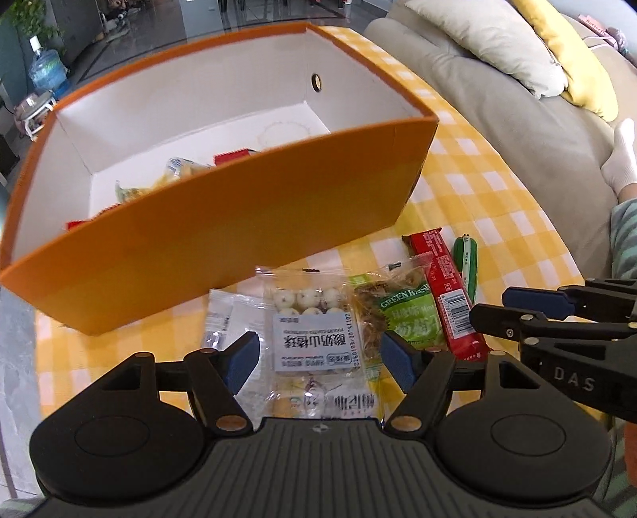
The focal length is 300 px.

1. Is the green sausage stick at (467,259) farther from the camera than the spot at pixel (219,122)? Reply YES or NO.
NO
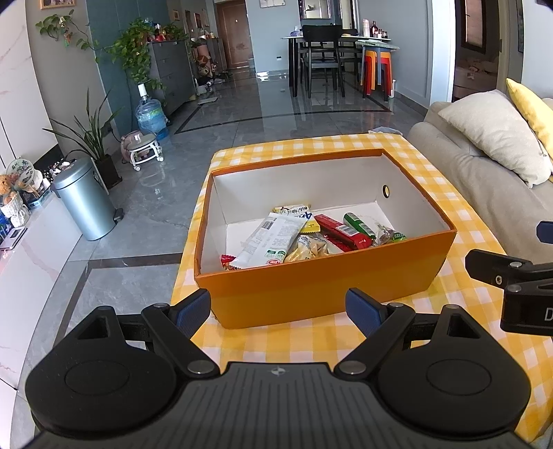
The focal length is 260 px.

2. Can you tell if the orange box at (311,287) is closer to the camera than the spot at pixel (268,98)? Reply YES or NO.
YES
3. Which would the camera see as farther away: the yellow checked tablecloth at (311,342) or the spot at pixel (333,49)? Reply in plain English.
The spot at pixel (333,49).
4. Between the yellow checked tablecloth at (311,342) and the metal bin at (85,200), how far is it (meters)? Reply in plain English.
About 1.252 m apart.
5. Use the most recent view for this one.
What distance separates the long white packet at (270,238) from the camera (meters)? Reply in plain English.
0.352 m, roughly.
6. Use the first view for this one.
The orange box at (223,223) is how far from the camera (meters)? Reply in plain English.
I'd estimate 0.159 m.
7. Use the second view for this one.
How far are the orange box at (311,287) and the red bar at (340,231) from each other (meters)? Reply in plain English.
approx 0.130 m
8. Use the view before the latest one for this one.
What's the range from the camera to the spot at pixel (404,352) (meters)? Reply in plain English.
It's 0.109 m away.
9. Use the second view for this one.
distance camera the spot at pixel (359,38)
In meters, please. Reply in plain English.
Somewhere near 2.244 m.
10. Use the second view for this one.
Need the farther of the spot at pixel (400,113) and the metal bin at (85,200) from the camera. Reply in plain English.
The spot at pixel (400,113) sits farther back.
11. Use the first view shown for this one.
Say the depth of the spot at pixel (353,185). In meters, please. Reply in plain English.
0.181 m from the camera.
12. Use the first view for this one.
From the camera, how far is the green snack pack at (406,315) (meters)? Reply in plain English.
Close to 0.188 m.
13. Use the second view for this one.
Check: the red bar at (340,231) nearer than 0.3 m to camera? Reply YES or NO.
NO
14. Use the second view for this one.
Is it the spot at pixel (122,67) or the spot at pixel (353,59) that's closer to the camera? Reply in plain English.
The spot at pixel (122,67) is closest.
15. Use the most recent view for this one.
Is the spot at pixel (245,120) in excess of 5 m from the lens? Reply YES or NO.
NO
